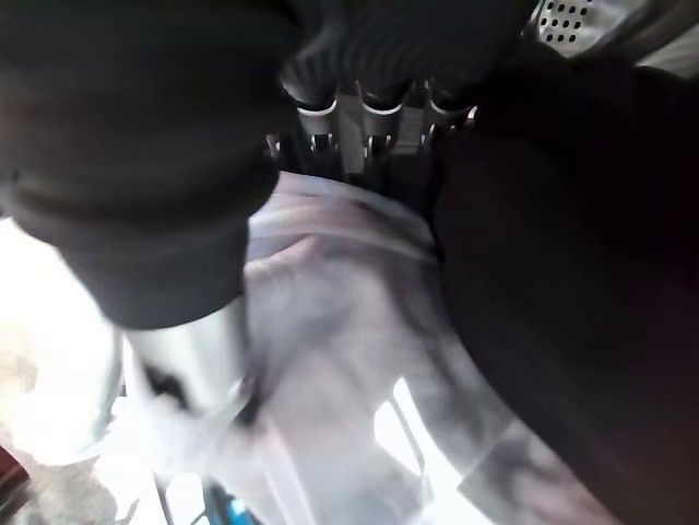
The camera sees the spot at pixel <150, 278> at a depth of 65 millimetres.
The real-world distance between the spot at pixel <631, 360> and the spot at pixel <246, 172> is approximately 91 millimetres.
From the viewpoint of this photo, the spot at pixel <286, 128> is 60 millimetres away.
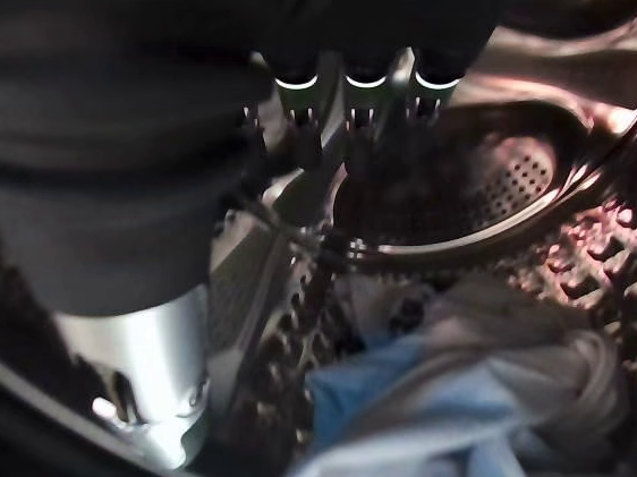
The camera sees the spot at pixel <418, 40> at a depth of 71 millimetres.
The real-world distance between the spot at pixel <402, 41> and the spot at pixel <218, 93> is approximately 38 millimetres.
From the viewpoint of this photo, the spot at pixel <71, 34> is 41 millimetres away.
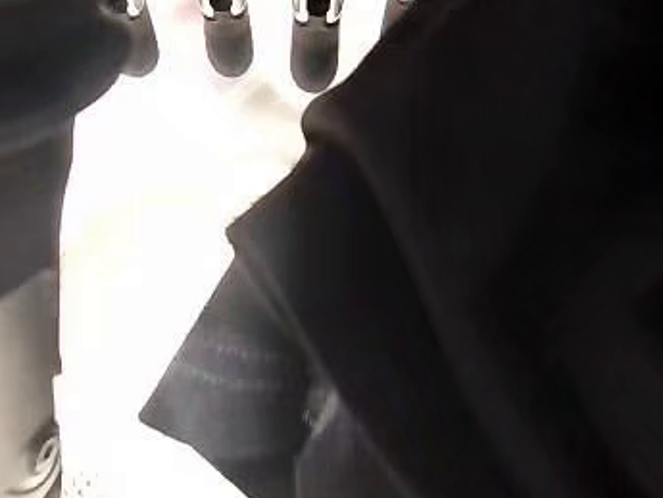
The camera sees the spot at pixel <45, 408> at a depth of 90 millimetres.
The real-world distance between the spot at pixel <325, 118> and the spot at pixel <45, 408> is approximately 65 millimetres.
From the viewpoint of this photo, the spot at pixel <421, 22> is 101 millimetres away.
